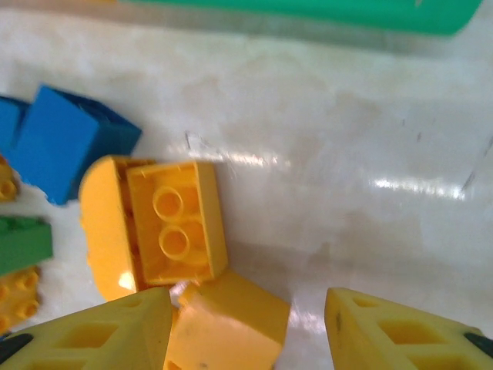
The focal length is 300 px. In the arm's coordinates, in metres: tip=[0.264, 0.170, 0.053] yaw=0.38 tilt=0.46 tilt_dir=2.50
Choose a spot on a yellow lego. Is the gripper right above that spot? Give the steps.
Yellow lego: pixel (229, 325)
Going straight down, the gripper lands at: (272, 260)
Error right in the image ≈ -0.011 m
Error up in the image ≈ -0.016 m
Image right, in the arm's axes = (cos(yaw), sin(yaw)) = (cos(0.38), sin(0.38)) = (0.929, 0.371)
Image up, in the arm's axes = (-sin(yaw), cos(yaw)) = (-0.371, 0.929)
Move = error right · image right + error up · image up = -0.011 · (0.929, 0.371) + (-0.016) · (-0.371, 0.929) = (-0.004, -0.019) m
Goal = tip + move = (0.264, 0.170) + (-0.004, -0.019) = (0.260, 0.151) m
Distance to move = √((-0.004)² + (-0.019)²) = 0.019 m
Lined up (within 0.02 m)? 0.019 < 0.02, so yes
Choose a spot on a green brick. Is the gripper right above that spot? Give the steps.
Green brick: pixel (25, 235)
Going straight down, the gripper lands at: (272, 260)
Error right in the image ≈ -0.121 m
Error up in the image ≈ 0.009 m
Image right, in the arm's axes = (cos(yaw), sin(yaw)) = (cos(0.38), sin(0.38)) = (0.929, 0.371)
Image up, in the arm's axes = (-sin(yaw), cos(yaw)) = (-0.371, 0.929)
Move = error right · image right + error up · image up = -0.121 · (0.929, 0.371) + 0.009 · (-0.371, 0.929) = (-0.116, -0.037) m
Goal = tip + move = (0.264, 0.170) + (-0.116, -0.037) = (0.148, 0.133) m
Distance to move = √((-0.116)² + (-0.037)²) = 0.122 m
Lined up (within 0.02 m)? 0.122 ≥ 0.02, so no
